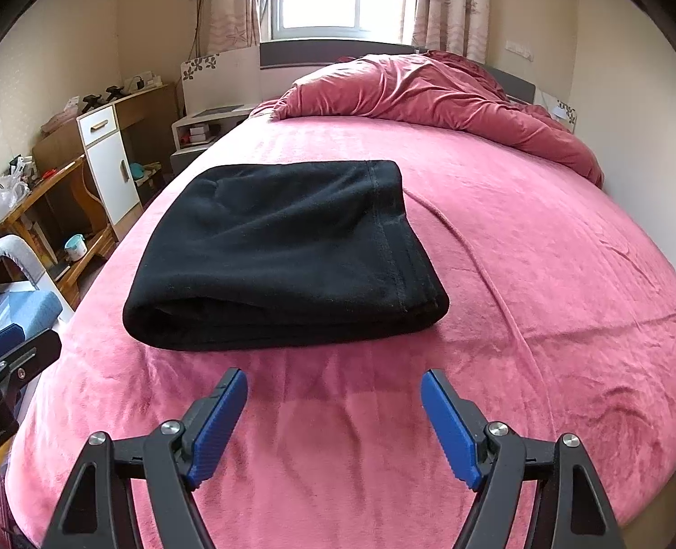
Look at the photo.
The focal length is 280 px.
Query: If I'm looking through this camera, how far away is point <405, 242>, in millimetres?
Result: 235
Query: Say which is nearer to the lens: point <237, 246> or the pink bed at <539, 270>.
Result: point <237, 246>
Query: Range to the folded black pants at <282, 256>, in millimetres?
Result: 230
